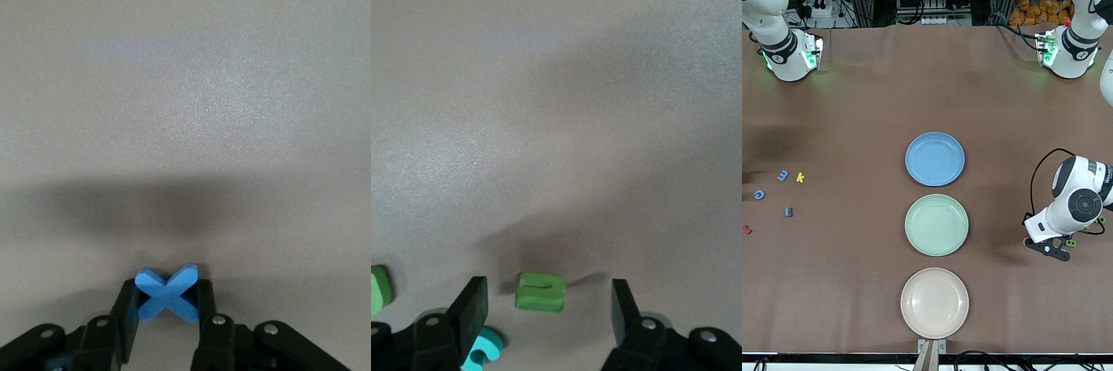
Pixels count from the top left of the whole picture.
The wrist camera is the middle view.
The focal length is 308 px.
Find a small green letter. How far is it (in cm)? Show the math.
Location: (540, 292)
Opposite edges: (515, 289), (565, 295)
Size in the image = sqrt((565 - 515)^2 + (295 - 289)^2) = 50 px
True size: about 2.5 cm
Depth = focal length * true size / size in the image = 308 * 2.5 / 50 = 15.4 cm
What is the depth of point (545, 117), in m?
0.151
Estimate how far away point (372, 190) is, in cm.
16.0
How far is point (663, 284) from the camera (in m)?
0.168
